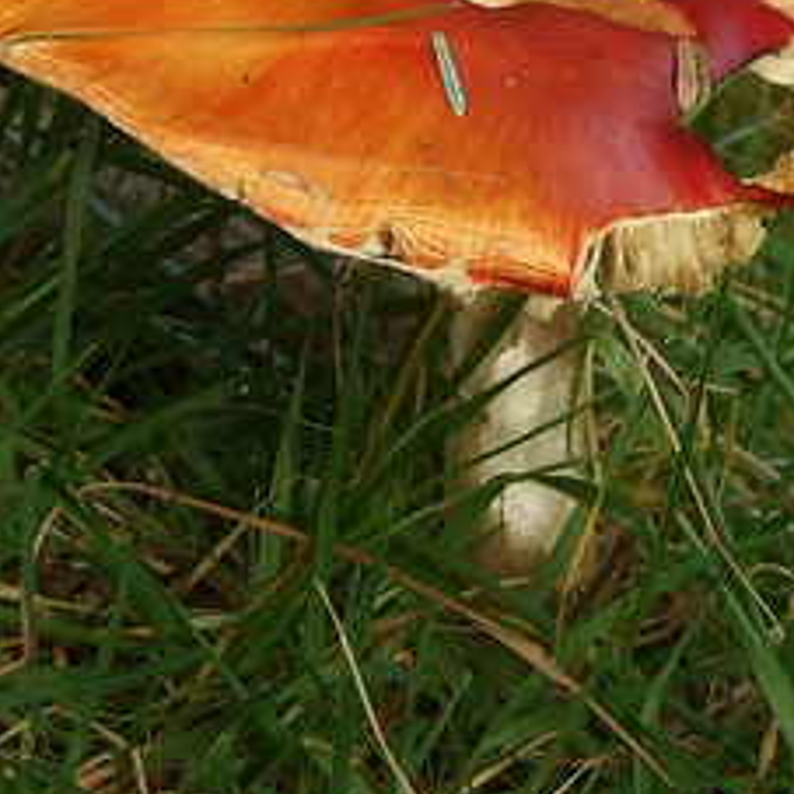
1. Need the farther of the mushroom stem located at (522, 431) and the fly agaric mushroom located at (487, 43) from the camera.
mushroom stem
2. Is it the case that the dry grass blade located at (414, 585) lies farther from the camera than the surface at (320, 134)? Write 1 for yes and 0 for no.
1
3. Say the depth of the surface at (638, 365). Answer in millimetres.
433
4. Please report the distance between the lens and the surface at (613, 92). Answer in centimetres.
35.4
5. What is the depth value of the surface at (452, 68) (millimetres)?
347
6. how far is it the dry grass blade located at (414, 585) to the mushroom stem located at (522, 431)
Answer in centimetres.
3.5
